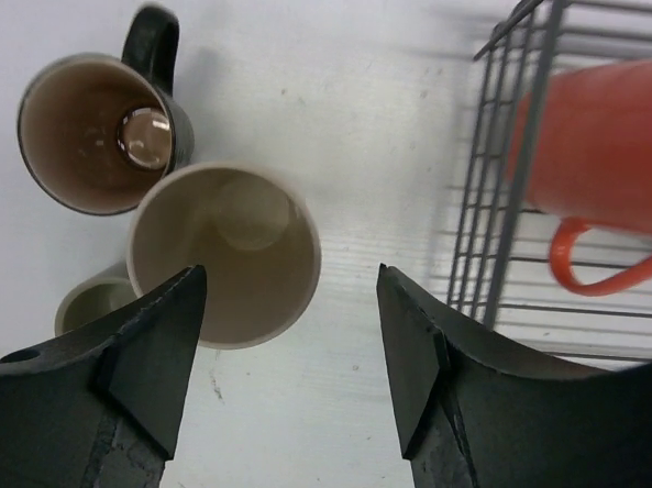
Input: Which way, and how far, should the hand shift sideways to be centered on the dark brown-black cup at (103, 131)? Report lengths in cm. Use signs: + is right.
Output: -10.7
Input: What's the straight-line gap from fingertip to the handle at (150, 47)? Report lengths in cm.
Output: 13.0
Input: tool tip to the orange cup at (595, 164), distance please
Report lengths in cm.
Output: 14.1
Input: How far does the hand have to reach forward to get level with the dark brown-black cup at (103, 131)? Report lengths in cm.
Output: 11.8
